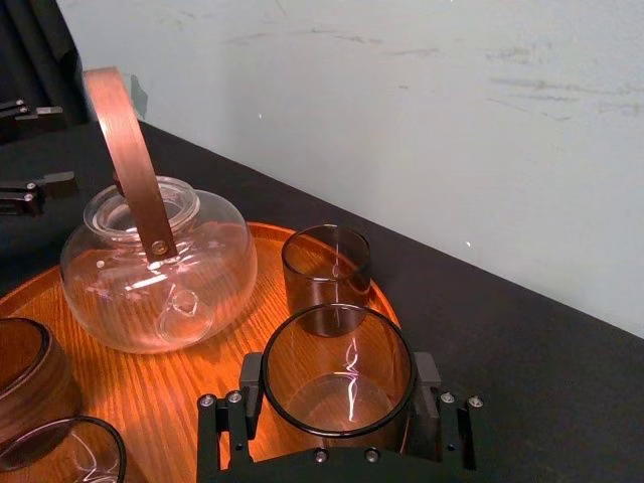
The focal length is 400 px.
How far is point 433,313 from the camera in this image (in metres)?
0.320

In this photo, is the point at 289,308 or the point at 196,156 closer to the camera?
the point at 289,308

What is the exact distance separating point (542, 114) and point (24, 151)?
73.3cm

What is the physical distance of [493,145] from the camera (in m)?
0.316

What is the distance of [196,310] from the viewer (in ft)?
0.870

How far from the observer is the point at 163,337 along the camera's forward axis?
0.869 ft

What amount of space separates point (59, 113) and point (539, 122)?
0.373 metres

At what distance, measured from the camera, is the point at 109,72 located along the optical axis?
0.222 meters

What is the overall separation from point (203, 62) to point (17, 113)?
0.904 ft

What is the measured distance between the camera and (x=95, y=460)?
0.678ft

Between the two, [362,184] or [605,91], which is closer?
[605,91]

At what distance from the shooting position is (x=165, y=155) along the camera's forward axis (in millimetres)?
604

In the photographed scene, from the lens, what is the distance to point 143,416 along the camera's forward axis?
9.86 inches

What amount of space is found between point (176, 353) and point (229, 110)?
0.364 m

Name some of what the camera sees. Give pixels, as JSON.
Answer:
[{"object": "held glass", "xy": [337, 376]}]

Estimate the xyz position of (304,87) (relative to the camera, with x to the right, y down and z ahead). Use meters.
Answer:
(-0.022, -0.174, 0.427)

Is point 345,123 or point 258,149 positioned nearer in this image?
point 345,123

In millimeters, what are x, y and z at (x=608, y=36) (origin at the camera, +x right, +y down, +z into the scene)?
(172, -128, 238)
